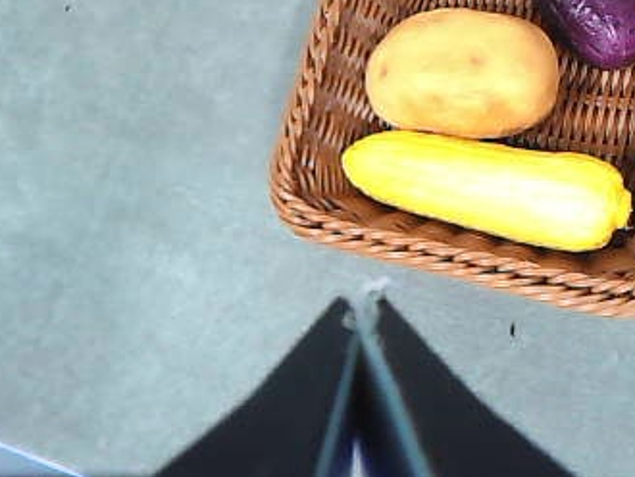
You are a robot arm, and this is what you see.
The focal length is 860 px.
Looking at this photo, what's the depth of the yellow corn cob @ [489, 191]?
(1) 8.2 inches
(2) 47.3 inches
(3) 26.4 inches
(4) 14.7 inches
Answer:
4
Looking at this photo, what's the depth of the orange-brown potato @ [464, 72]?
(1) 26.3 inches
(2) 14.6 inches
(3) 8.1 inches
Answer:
2
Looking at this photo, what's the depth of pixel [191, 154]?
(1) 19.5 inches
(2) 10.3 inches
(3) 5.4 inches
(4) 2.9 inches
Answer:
1
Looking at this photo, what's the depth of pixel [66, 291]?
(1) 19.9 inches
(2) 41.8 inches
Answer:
1
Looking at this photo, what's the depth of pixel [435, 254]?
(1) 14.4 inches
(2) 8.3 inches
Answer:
1
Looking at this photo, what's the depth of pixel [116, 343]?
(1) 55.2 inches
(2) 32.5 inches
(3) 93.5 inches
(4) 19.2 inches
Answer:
4
